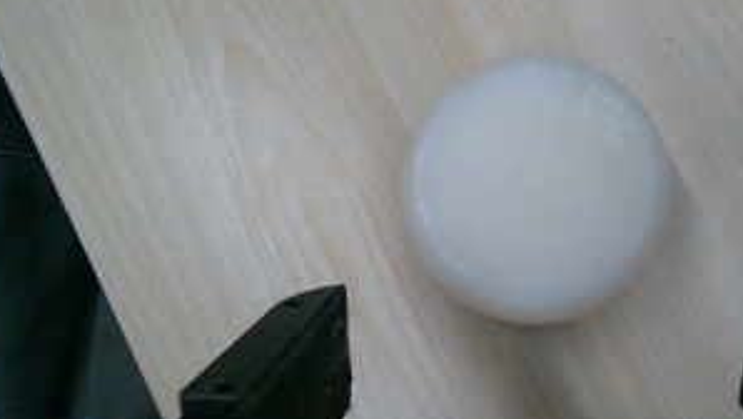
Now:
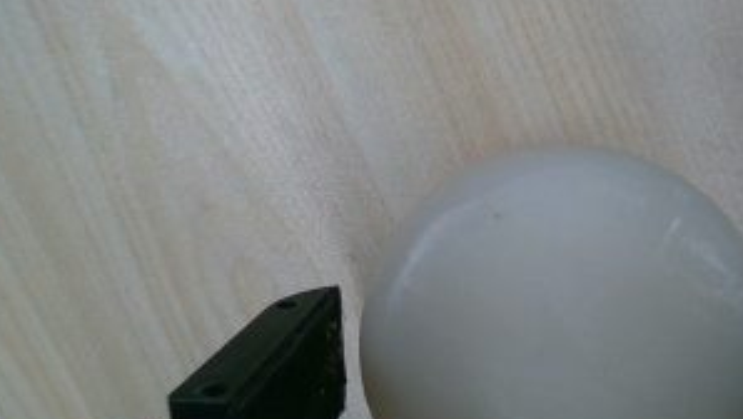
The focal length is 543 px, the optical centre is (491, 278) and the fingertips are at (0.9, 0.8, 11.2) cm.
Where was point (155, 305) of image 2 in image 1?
[247, 223]
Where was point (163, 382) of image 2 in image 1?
[257, 304]
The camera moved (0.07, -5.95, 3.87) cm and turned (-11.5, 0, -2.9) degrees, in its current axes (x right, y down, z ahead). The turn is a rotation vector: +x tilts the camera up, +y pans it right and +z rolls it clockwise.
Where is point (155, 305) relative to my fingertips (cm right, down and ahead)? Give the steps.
Match in image 1: (247, 223)
Lens distortion: small
Without the rotation = (247, 223) rotated by (11.5, 0, 2.9) degrees = (242, 96)
Disparity in y = 96 - 305 = -209 px
Pixels from centre = 96 - 278 = -182 px
Depth = (focal length * move down - pixels from centre * move ahead) / disparity = (543 * (-5.95) - (-182) * 3.87) / (-209) = (-3230.85 - (-704.34)) / (-209) = -2526.51 / (-209) = 12.1 cm
Right of the camera = (x - centre x) * depth / focal length = (155 - 491) * 12.1 / 543 = -7.5 cm
Down from the camera = (y - centre y) * depth / focal length = (305 - 278) * 12.1 / 543 = 0.6 cm
Offset = (right, down, depth) - fingertips = (-7.5, 0.6, 12.1) - (0.9, 0.8, 11.2) = (-8.4, -0.2, 0.9) cm
Between the fingers? no
